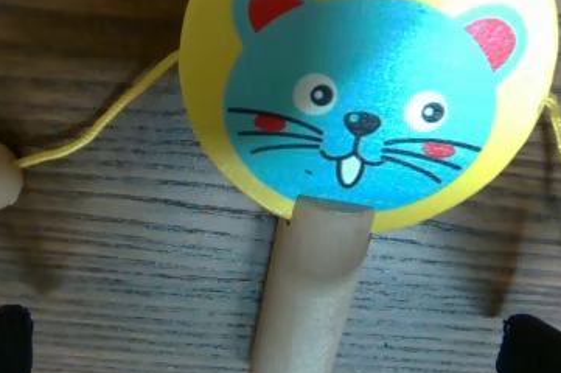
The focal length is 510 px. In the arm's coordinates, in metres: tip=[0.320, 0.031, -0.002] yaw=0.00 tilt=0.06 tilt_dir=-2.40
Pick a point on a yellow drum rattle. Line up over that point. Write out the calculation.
Yellow drum rattle: pixel (367, 42)
Spot straight below the gripper: (263, 331)
Error right in the picture ≈ 0.014 m
Error up in the picture ≈ 0.057 m
Picture right, in the arm's axes = (cos(yaw), sin(yaw)) = (cos(0.00), sin(0.00)) = (1.000, 0.000)
Picture up, in the arm's axes = (-sin(yaw), cos(yaw)) = (0.000, 1.000)
Move = error right × picture right + error up × picture up = 0.014 × (1.000, 0.000) + 0.057 × (0.000, 1.000) = (0.014, 0.057) m
New position = tip + move = (0.320, 0.031) + (0.014, 0.057) = (0.334, 0.088) m
Distance to move = √(0.014² + 0.057²) = 0.059 m
Already lined up (within 0.02 m)? 0.059 ≥ 0.02, so no
